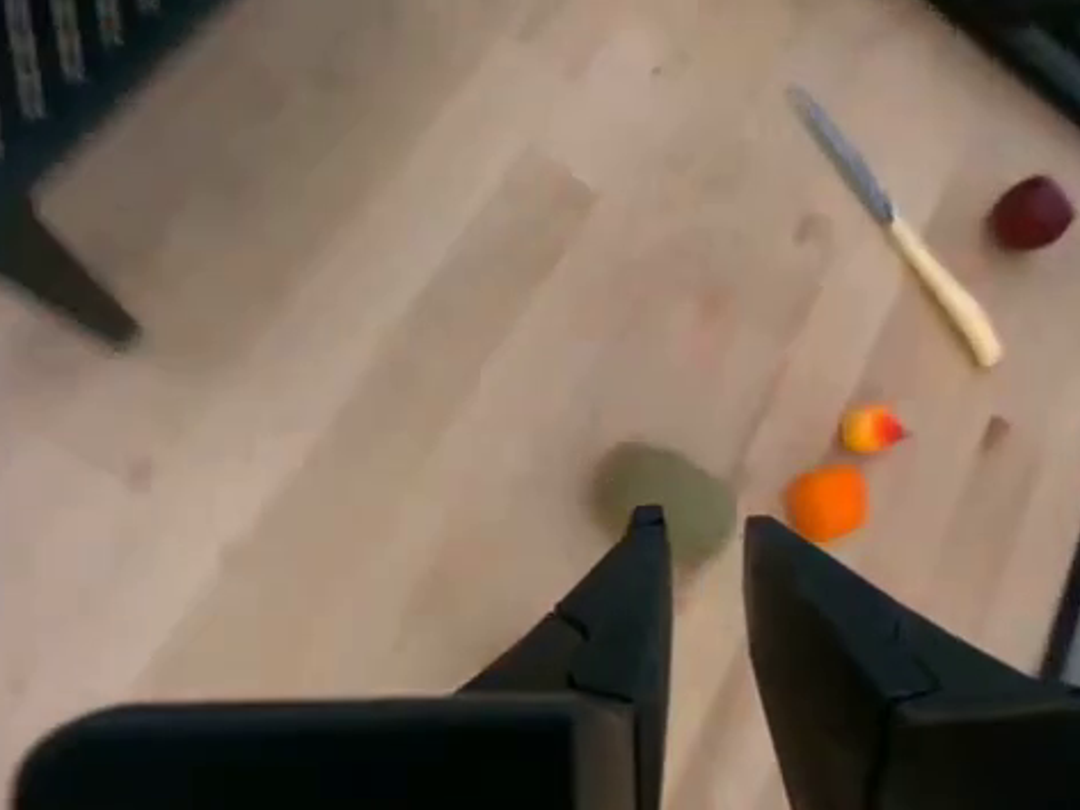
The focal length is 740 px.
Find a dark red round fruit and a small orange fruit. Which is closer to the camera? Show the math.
Dark red round fruit: at (1030, 218), depth: about 48.1 cm
Small orange fruit: at (827, 497), depth: about 39.2 cm
Depths: 39.2 < 48.1
Closer to the camera: small orange fruit
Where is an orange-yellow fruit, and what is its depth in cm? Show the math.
Pixel: (872, 431)
Opposite edges: (843, 436), (897, 422)
Size in the image = sqrt((897 - 843)^2 + (436 - 422)^2) = 56 px
Physical size: about 3.1 cm
Depth = focal length * physical size / size in the image = 740 * 3.1 / 56 = 41.0 cm
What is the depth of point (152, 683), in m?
0.302
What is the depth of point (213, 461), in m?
0.325
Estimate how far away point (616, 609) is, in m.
0.075
